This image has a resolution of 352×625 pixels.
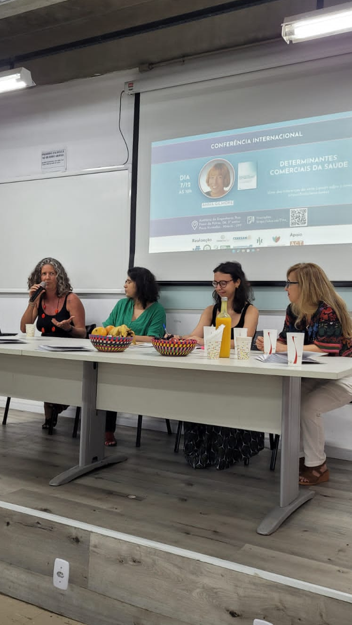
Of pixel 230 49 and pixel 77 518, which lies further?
pixel 230 49

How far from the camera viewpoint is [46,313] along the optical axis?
3522 mm

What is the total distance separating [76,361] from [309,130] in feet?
6.65

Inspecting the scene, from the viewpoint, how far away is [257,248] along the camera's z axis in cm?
335

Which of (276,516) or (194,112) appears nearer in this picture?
(276,516)

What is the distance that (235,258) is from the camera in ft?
11.2

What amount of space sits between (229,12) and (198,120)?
68 cm

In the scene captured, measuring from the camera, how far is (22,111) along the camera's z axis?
4303mm

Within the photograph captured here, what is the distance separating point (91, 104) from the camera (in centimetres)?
397

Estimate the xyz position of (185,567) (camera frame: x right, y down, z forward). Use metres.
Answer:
(0.03, 0.76, 1.55)

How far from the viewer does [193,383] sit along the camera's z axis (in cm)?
203

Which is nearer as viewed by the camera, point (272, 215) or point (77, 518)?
point (77, 518)

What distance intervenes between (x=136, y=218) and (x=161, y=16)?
136 centimetres

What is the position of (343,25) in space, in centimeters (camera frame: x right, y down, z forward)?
(87, -150, 267)

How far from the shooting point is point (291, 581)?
1.40 meters

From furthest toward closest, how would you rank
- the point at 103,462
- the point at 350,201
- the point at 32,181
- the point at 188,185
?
the point at 32,181, the point at 188,185, the point at 350,201, the point at 103,462

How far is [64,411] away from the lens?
12.7ft

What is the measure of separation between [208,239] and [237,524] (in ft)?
6.84

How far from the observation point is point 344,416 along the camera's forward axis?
3.03 metres

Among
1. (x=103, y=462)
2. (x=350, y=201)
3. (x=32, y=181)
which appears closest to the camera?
(x=103, y=462)

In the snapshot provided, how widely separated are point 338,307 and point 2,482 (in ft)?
5.58

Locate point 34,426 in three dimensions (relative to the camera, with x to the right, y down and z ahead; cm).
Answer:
(-97, 78, 356)

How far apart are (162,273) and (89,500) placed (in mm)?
1913
